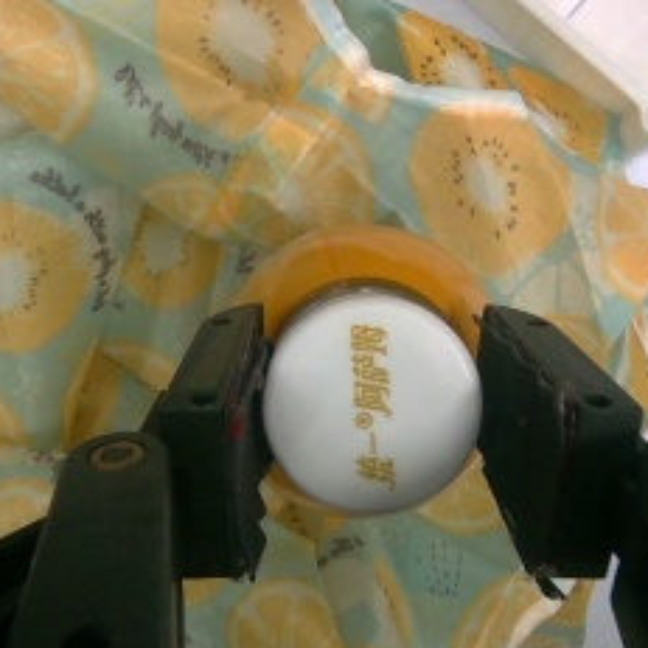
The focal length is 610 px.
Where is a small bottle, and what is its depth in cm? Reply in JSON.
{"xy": [371, 301], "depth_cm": 9.1}
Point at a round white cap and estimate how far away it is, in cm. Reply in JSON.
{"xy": [371, 388], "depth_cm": 9.1}
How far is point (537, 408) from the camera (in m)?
0.08
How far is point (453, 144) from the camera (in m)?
0.17
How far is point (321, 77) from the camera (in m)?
0.16
